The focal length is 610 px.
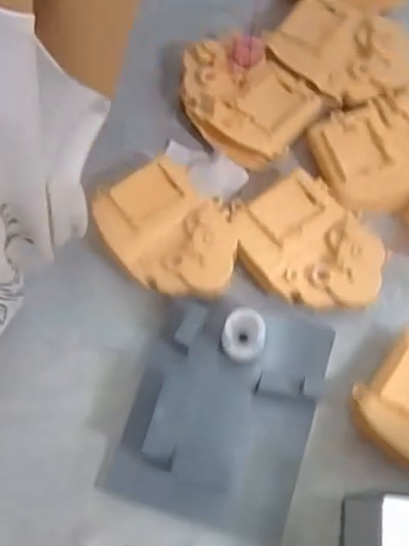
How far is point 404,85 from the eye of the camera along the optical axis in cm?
42.1

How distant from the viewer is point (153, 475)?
36.5cm

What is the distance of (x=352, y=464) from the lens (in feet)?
1.198

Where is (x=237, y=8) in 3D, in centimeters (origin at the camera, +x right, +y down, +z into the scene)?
(2.5, -20.2, 48.2)

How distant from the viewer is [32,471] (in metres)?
0.366

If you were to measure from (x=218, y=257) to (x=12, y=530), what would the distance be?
0.207 meters

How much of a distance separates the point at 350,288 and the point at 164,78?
8.26 inches

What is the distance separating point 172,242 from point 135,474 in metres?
0.146

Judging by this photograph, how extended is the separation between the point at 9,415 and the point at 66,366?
46 millimetres

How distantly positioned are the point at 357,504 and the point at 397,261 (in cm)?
16.2

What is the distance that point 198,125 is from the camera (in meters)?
0.425

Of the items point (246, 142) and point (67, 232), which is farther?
point (246, 142)

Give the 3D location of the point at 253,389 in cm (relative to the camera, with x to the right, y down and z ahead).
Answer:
(3.0, 7.2, 37.2)

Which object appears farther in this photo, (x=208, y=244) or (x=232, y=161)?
(x=232, y=161)

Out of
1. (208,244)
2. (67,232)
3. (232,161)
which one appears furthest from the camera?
(232,161)

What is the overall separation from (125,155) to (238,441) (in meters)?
0.218

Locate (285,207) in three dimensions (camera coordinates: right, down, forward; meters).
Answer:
(0.052, -0.041, 0.392)

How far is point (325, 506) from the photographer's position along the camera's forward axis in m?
0.358

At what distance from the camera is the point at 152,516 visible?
35.8 cm

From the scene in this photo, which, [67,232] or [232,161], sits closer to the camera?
[67,232]

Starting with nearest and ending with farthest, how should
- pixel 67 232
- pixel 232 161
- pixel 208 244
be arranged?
pixel 67 232 < pixel 208 244 < pixel 232 161

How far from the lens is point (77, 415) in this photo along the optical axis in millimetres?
376

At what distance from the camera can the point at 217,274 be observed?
0.375 meters
